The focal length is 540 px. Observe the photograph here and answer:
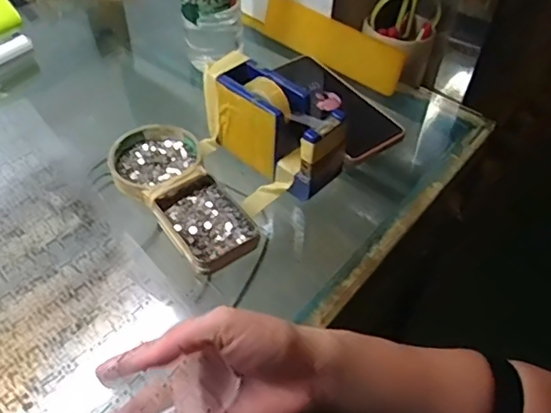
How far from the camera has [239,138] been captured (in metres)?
0.50

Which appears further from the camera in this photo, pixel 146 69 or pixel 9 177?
pixel 146 69

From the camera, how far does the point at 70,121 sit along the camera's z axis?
0.94m

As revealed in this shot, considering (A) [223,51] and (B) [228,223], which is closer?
(B) [228,223]

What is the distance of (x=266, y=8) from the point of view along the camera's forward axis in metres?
0.69

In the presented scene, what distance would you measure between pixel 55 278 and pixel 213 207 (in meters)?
0.14

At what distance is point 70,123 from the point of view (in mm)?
943

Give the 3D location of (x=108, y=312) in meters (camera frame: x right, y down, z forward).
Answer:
(-0.128, 0.081, 0.414)

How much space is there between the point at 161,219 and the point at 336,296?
16.1 centimetres

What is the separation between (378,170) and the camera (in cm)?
74.3

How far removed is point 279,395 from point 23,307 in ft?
0.72

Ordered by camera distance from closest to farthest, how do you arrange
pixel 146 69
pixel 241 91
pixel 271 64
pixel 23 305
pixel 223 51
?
pixel 23 305, pixel 241 91, pixel 223 51, pixel 271 64, pixel 146 69

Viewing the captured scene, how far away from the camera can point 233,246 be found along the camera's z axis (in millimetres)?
449

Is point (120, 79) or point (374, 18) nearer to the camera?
point (374, 18)

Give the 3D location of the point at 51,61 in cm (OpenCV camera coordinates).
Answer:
(-37.2, -24.1, 89.3)

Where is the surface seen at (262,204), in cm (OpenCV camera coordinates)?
(-1.2, -0.2, 50.5)

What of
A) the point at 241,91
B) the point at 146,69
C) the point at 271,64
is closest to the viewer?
the point at 241,91

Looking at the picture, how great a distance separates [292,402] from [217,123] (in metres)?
0.28

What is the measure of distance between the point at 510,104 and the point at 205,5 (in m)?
0.39

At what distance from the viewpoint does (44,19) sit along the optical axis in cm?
77.5

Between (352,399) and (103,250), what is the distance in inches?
9.46

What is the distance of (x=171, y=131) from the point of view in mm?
531

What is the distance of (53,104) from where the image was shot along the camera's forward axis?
3.011 ft
